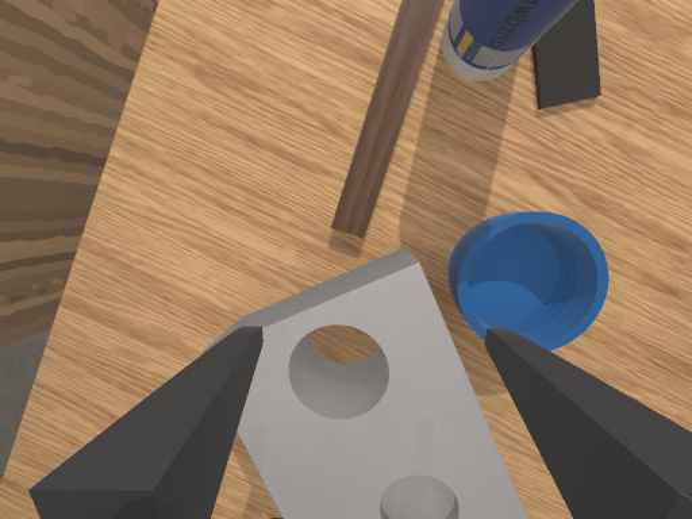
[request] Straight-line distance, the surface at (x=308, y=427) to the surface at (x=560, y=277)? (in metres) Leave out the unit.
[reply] 0.158
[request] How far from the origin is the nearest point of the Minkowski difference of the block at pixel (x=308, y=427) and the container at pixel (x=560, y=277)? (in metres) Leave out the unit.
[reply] 0.011
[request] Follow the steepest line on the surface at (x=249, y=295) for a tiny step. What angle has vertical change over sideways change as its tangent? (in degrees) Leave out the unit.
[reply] 0
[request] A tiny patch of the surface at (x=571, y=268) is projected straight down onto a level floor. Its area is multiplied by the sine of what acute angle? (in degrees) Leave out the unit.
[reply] 6
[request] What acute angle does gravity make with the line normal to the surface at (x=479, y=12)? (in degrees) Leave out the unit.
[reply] 90
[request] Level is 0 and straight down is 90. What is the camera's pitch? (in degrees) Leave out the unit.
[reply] 80
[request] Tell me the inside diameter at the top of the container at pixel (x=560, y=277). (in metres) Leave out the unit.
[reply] 0.061
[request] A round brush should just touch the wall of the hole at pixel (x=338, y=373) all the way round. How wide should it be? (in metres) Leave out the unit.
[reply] 0.046
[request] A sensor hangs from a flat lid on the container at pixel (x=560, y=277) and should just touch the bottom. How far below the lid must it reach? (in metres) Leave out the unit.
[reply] 0.029
